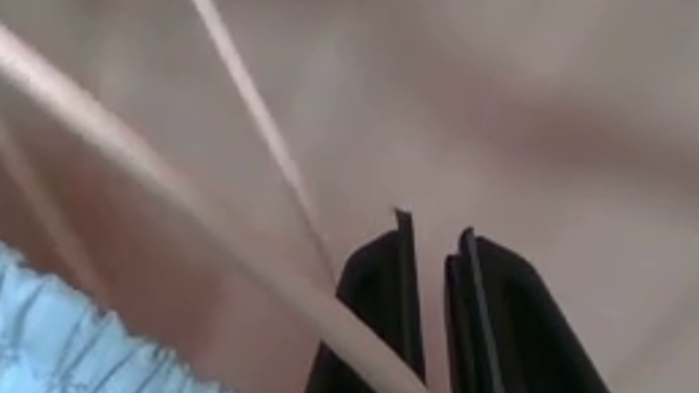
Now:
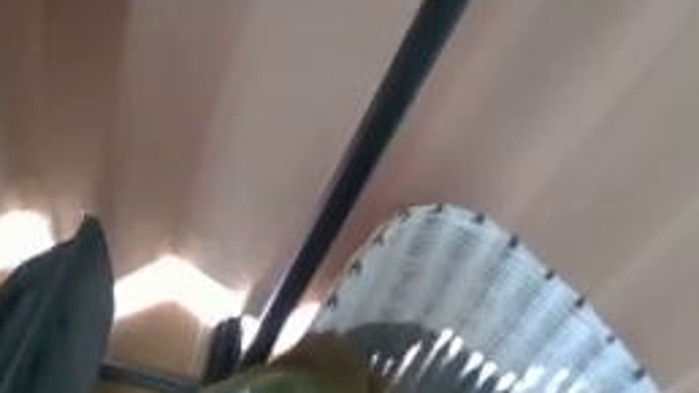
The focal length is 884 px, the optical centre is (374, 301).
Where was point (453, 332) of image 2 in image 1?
out of view
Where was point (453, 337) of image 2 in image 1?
out of view
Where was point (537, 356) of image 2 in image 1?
out of view
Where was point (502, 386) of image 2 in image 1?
out of view
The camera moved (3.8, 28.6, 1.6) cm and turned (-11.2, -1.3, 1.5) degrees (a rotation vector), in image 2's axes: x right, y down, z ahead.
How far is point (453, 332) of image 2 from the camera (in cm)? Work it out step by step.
Same point in image 1: out of view, so can't triangulate
Depth by eye ≈ 82.3 cm
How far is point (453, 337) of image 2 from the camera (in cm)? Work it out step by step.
Same point in image 1: out of view, so can't triangulate
Depth by eye ≈ 82.7 cm
